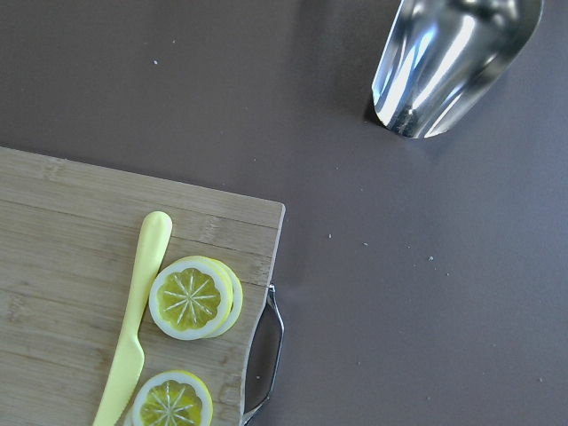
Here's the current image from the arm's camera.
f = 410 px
Looking through the camera, the spot at pixel [302, 342] is about thirty-two centimetres away.
Along the camera's viewing axis, the spot at pixel [355, 257] is thirty-three centimetres out.
The spot at pixel [105, 329] and the spot at pixel [113, 252] sit about six centimetres from each other.
Seen from the camera, the spot at pixel [113, 252] lies at a depth of thirty-two centimetres.
